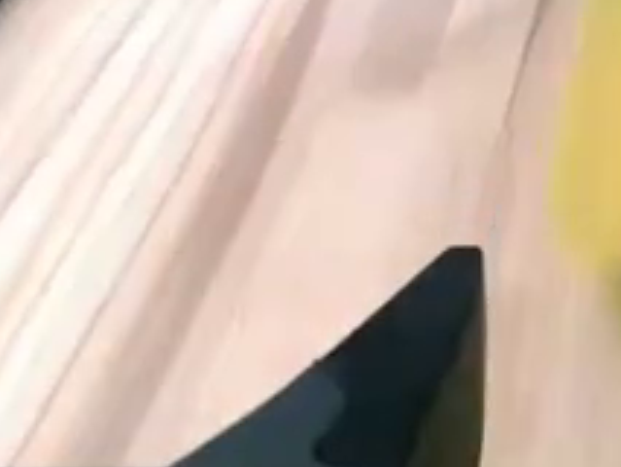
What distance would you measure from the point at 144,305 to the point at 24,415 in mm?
63

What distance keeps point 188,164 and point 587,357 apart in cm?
23.5

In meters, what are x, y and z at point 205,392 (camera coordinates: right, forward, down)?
(-0.038, 0.390, 0.061)

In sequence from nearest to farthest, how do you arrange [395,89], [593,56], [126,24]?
[593,56]
[395,89]
[126,24]

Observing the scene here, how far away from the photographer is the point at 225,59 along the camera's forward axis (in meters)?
0.53

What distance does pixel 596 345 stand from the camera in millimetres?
323

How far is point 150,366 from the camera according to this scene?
1.349ft

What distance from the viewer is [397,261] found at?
386 mm

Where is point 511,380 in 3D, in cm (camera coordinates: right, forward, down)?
(7.1, 33.0, 5.2)

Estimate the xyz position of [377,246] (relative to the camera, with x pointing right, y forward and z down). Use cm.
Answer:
(2.9, 39.6, 0.5)

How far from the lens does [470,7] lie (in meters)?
0.47

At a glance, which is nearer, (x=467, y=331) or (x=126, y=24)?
(x=467, y=331)

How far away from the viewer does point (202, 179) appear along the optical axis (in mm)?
469

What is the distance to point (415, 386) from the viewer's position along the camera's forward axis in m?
0.07

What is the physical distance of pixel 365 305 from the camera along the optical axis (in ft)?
1.25

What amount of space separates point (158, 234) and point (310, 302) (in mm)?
99

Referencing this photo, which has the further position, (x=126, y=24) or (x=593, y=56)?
(x=126, y=24)

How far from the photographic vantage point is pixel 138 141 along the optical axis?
0.51 meters

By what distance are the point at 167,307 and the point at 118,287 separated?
3.4cm

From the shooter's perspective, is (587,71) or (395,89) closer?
(587,71)

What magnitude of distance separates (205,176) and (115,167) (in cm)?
6.0

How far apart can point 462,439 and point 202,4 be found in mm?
513

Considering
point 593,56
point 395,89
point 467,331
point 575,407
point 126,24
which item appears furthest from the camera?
point 126,24
